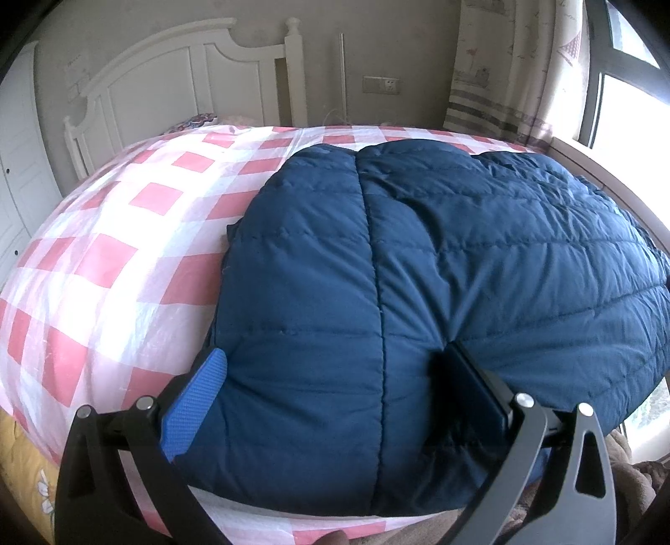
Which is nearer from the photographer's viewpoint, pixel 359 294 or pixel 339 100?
pixel 359 294

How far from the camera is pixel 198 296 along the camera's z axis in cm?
16.2

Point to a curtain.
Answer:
[503, 76]

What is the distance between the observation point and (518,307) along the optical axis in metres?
0.103

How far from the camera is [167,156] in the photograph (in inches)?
12.47

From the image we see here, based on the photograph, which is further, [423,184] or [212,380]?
[423,184]

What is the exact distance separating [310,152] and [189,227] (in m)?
0.141

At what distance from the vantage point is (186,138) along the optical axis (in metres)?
0.367

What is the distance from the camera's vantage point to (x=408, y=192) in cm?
16.1

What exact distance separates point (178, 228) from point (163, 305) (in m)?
0.106

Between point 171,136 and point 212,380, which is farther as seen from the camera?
point 171,136

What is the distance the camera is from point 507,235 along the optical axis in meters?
0.126

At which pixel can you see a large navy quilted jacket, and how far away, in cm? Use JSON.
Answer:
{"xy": [419, 273], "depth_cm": 12.0}

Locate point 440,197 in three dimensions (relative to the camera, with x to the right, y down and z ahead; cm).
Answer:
(6.9, -5.0, 15.2)

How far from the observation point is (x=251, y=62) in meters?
0.787

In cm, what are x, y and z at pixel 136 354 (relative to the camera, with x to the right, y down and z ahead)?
(-13.0, 5.2, 12.7)

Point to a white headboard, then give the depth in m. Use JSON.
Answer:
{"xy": [189, 84], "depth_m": 0.797}

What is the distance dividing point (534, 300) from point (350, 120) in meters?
1.179

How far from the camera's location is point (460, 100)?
73.1cm

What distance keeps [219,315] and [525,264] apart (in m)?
0.162
